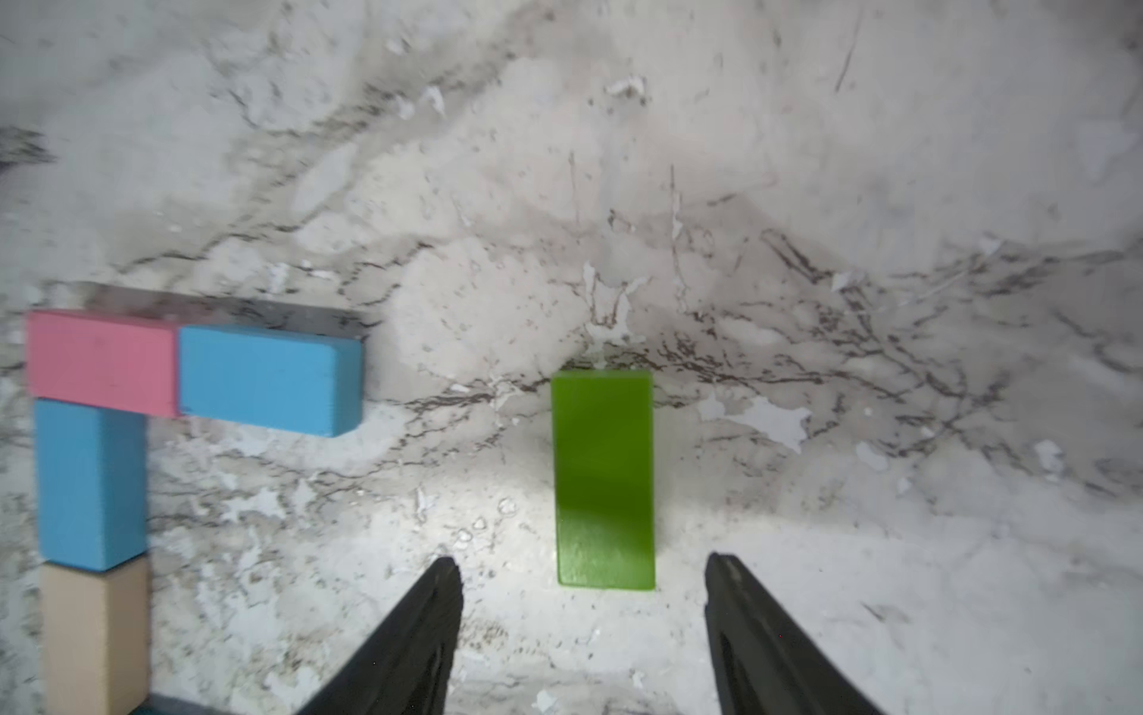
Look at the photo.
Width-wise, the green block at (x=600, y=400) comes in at 28 mm.
